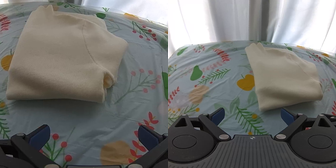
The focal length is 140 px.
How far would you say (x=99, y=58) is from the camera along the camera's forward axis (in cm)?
25.9

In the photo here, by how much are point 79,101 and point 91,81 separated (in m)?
0.058

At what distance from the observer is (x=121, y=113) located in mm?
257

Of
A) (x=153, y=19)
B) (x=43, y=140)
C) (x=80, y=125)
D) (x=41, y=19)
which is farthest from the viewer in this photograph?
(x=153, y=19)

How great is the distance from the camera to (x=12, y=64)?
10.09 inches

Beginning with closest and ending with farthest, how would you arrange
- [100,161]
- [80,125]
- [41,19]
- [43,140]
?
[43,140]
[100,161]
[80,125]
[41,19]

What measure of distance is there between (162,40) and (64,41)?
0.923 ft

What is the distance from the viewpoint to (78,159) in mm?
210

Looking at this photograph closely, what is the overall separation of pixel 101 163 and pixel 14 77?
0.220 m

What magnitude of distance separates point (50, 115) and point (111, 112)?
0.112m

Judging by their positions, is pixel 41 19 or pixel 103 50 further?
pixel 41 19

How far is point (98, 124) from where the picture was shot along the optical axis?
0.244 meters

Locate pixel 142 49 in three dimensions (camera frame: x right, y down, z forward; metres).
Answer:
(0.153, -0.092, 0.346)

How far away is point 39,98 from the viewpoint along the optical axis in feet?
0.813

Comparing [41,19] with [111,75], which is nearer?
[111,75]

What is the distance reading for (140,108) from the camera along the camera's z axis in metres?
0.263

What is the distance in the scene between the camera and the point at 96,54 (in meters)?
0.264

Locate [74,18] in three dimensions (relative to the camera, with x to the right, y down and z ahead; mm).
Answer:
(-26, -172, 344)

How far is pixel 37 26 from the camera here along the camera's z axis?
318 millimetres

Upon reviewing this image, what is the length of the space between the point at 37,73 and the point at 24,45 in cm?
8.7

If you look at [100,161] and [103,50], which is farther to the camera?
[103,50]

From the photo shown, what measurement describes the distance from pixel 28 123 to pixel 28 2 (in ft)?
1.465

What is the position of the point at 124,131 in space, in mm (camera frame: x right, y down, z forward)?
(73, 86, 239)
